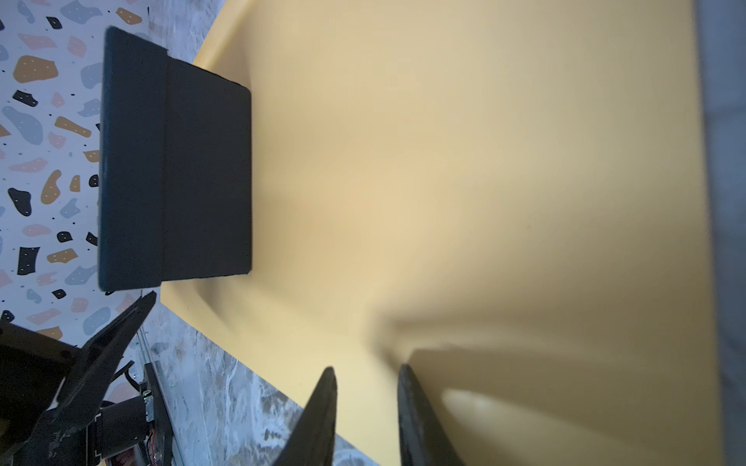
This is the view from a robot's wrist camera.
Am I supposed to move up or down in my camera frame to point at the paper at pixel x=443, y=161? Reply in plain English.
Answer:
To line up on the paper at pixel x=443, y=161, the camera view shows the gripper should go up.
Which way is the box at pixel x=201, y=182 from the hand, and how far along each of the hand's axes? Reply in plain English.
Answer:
The fingertips will meet the box at pixel x=201, y=182 after a gripper-frame move of 4.0 inches left, 1.6 inches up and 3.6 inches forward.
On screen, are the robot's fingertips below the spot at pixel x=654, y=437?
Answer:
No.
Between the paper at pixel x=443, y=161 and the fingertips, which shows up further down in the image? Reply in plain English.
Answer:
The fingertips are further down in the image.
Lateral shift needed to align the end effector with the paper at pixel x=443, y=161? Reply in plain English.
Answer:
With respect to the gripper tips, the lateral displacement of the paper at pixel x=443, y=161 is 0.9 inches right.
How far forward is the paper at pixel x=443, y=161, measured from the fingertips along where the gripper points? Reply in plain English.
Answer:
Along where the gripper points, the separation between its tips and the paper at pixel x=443, y=161 is 0.9 inches.
